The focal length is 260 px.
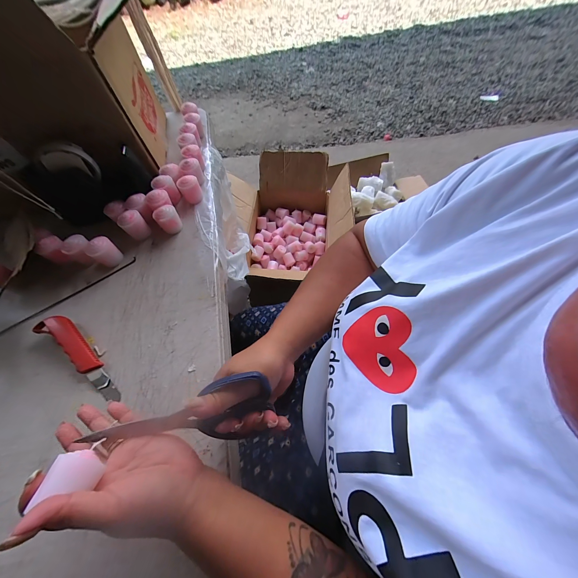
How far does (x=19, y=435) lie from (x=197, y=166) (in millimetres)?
479

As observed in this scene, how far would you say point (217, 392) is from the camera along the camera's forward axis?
23.8cm

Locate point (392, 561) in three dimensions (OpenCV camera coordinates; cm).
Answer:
(6.2, 16.4, 15.4)

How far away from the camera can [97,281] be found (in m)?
0.426

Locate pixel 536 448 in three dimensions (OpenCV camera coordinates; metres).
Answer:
(0.129, 0.083, 0.133)

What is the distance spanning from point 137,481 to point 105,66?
51.9 centimetres

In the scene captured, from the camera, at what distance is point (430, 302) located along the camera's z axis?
190mm

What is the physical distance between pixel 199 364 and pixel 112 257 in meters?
0.245

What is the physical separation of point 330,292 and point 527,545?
0.774ft

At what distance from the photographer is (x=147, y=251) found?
0.446 metres

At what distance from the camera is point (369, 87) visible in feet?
6.742

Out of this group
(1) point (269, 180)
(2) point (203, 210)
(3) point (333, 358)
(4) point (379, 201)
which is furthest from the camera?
(4) point (379, 201)

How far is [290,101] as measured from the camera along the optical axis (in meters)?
2.079

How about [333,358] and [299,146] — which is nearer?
[333,358]

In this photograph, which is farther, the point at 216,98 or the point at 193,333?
the point at 216,98

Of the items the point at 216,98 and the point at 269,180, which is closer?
the point at 269,180

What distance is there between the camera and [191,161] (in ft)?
1.589

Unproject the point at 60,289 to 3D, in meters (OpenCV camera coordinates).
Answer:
(-0.379, 0.001, 0.423)

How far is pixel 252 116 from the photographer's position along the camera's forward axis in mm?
2045

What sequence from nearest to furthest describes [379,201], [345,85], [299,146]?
[379,201]
[299,146]
[345,85]

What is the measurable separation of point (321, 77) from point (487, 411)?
9.014 ft

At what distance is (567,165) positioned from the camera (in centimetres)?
16.4

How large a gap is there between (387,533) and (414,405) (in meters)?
0.081
